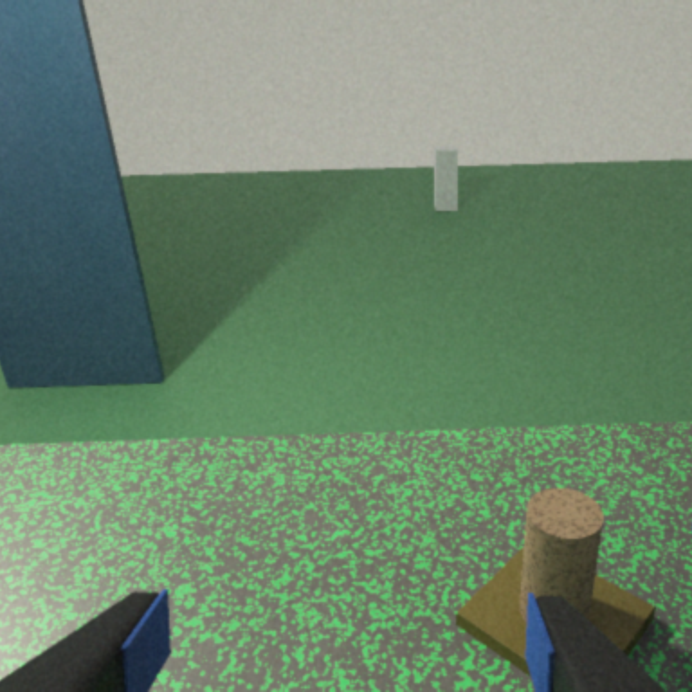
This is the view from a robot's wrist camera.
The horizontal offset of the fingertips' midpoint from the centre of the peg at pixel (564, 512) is 15 cm.
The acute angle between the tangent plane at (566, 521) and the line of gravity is 90 deg.
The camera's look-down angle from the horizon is 27 deg.
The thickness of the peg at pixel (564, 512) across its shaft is 3 cm.
